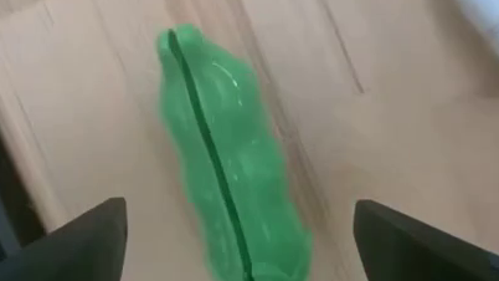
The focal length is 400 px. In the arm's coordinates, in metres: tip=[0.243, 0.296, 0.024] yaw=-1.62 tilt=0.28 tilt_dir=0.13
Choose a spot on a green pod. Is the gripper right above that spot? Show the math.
Green pod: at (257, 236)
Going straight down, the gripper lands at: (249, 212)
Gap right in the picture ≈ 0.002 m
Gap up in the picture ≈ -0.007 m
Picture right, in the arm's axes = (cos(yaw), sin(yaw)) = (cos(-1.62), sin(-1.62)) = (-0.049, -0.999)
Picture up, in the arm's axes = (-sin(yaw), cos(yaw)) = (0.999, -0.049)
Move = gap right × picture right + gap up × picture up = 0.002 × (-0.049, -0.999) + (-0.007) × (0.999, -0.049) = (-0.007, -0.002) m
Target = tip + move = (0.243, 0.296) + (-0.007, -0.002) = (0.236, 0.294) m
Length of the move = √((-0.007)² + (-0.002)²) = 0.007 m
Lined up (within 0.02 m)? 0.007 < 0.02, so yes
